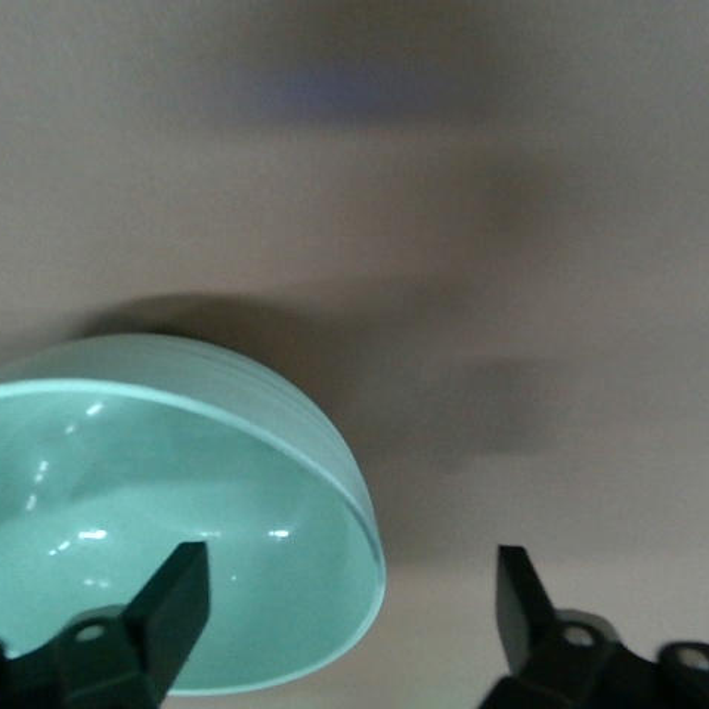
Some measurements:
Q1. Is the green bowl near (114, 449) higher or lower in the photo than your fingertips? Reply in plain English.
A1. The green bowl near (114, 449) is higher in the photo.

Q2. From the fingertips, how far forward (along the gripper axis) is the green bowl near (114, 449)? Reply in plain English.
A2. 1.4 inches ahead.

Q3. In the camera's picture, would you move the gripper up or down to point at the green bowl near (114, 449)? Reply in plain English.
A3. That's a move up.

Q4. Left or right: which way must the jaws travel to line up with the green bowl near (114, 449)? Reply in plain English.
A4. Should be left.

